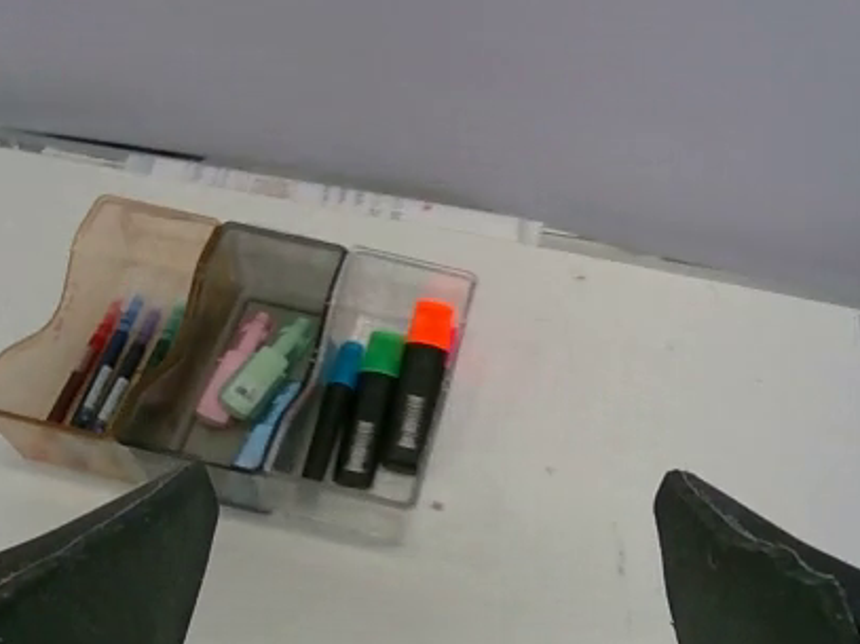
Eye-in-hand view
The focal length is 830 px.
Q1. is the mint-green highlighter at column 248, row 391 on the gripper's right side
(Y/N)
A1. N

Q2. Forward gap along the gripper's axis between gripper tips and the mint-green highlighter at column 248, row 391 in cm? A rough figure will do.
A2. 23 centimetres

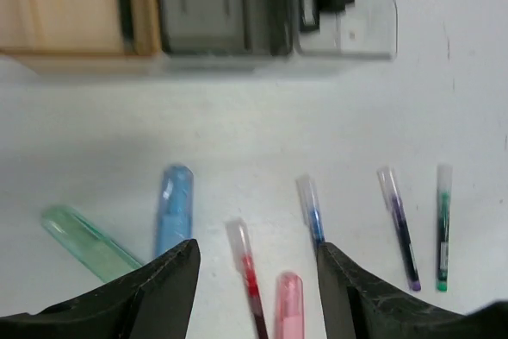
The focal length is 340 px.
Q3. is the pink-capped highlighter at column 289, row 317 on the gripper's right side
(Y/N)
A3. Y

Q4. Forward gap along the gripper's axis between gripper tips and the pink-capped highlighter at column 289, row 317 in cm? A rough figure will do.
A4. 4 centimetres

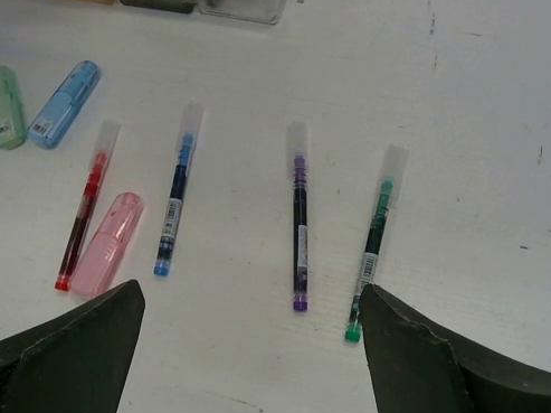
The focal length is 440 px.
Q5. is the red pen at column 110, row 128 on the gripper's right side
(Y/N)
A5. N

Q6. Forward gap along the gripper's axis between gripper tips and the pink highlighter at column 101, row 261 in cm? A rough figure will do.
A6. 11 centimetres

